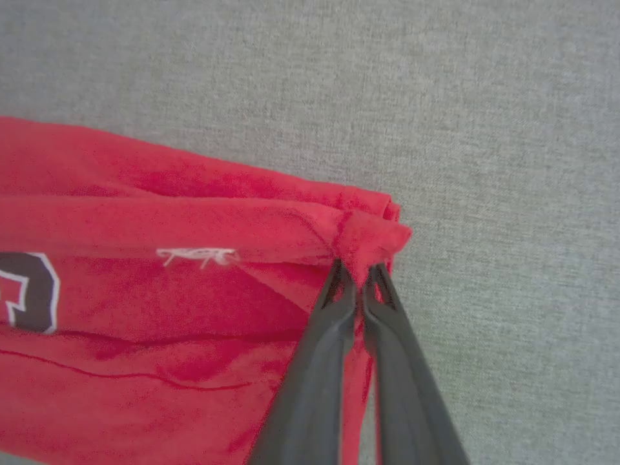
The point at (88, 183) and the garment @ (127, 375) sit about 7.9 centimetres from each other.
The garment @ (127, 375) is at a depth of 13.5 centimetres.
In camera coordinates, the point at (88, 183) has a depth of 13.5 centimetres.
